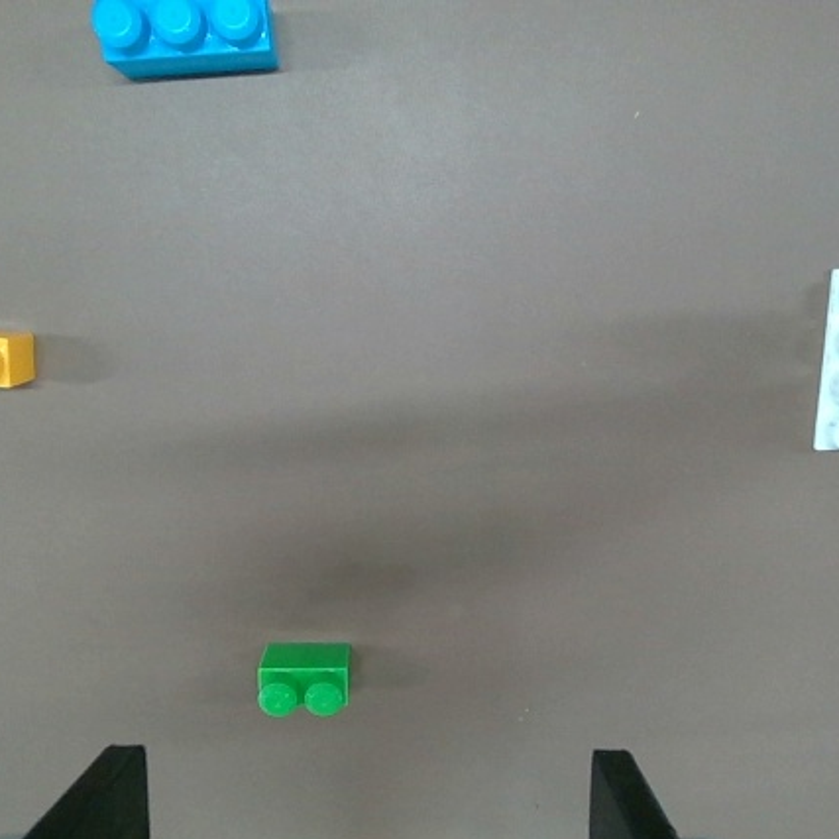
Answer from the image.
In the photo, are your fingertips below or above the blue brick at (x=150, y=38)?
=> below
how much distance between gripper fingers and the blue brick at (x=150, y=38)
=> 426 mm
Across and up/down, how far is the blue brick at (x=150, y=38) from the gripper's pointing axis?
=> left 141 mm / up 285 mm
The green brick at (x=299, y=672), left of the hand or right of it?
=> left
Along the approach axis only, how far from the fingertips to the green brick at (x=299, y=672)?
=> 371 mm
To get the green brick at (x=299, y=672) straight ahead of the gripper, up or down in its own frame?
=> down
